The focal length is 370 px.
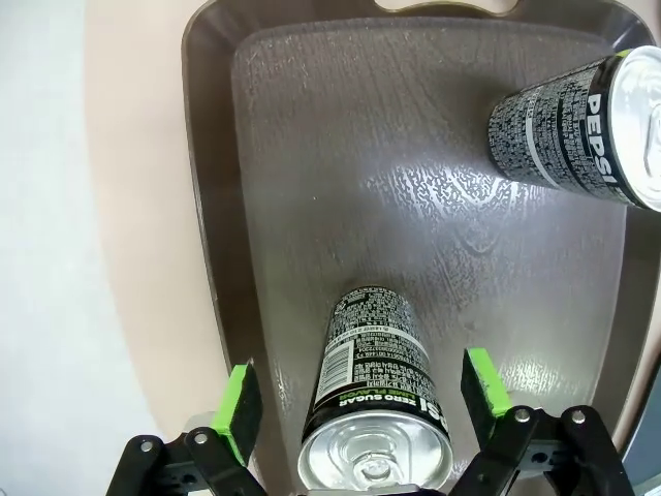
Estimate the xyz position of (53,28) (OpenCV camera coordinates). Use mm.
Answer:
(-177, -150, 166)

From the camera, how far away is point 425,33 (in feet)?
0.56

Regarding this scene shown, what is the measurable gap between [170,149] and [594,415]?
221 mm

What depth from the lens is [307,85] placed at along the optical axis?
0.593ft

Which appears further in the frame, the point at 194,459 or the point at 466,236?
the point at 466,236

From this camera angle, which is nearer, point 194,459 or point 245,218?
point 194,459

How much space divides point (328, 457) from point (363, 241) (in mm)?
120

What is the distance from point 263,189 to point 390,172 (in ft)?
0.22

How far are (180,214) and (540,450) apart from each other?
0.654ft

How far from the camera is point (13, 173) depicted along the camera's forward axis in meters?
0.19

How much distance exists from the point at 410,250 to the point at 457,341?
0.214ft

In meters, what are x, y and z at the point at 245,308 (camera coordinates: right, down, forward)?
(-0.044, 0.030, 0.210)

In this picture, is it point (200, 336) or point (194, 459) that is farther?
point (200, 336)

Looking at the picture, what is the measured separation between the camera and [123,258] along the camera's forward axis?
0.21 m

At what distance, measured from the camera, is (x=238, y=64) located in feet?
0.59

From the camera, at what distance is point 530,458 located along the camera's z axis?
0.249 feet

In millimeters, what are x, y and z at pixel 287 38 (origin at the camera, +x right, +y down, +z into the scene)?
(-18, -114, 174)

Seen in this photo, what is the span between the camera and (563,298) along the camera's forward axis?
0.22 m

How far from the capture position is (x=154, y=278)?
0.691ft

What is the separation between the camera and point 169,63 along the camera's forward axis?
0.593 ft

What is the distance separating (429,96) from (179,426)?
0.880 ft
